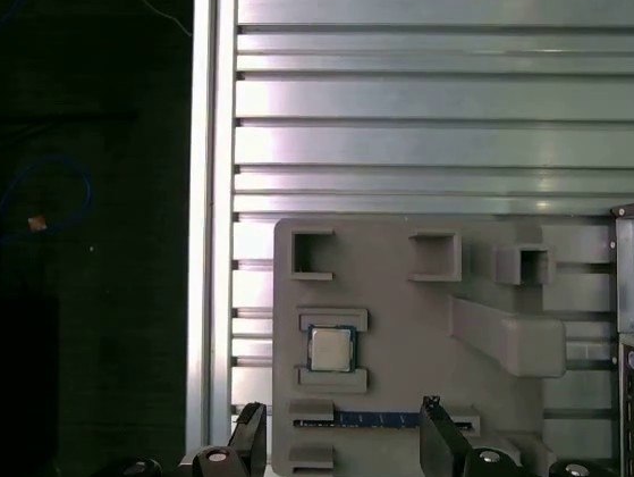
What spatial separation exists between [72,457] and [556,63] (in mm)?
1432

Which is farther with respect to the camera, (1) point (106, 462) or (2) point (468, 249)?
(1) point (106, 462)

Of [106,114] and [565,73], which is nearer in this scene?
[565,73]

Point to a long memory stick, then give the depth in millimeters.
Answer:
[374, 419], 347 millimeters

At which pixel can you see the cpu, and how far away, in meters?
(329,349), 0.349 meters

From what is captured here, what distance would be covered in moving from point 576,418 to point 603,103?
0.859ft

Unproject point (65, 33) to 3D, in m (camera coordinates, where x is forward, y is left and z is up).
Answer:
(1.296, 0.731, 0.594)

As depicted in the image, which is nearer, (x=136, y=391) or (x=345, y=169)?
(x=345, y=169)

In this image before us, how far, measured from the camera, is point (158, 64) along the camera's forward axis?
1278mm

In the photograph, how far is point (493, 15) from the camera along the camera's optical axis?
1.240ft

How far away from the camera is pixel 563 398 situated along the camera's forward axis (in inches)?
14.41

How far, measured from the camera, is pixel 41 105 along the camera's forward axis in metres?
1.285

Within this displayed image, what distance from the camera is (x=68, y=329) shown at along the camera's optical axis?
1241 mm

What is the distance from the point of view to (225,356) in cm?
37.1

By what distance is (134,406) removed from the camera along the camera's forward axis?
1.227 metres

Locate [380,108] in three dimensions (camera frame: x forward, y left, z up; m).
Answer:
(0.377, -0.053, 0.109)

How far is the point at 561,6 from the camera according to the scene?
14.81 inches

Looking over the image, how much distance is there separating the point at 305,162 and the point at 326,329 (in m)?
0.138

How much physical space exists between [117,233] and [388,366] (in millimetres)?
1095
